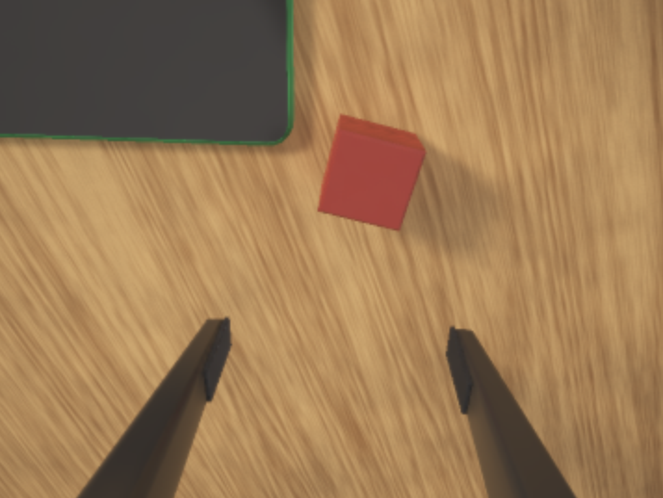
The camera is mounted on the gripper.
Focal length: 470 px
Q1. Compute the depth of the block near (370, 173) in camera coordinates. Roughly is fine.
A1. 7 inches

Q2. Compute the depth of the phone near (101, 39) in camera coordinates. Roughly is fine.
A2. 7 inches

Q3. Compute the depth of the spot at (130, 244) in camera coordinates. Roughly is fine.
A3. 9 inches

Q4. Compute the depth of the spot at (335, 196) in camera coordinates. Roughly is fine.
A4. 7 inches

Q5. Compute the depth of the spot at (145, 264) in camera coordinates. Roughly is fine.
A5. 9 inches

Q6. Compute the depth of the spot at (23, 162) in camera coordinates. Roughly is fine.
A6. 9 inches

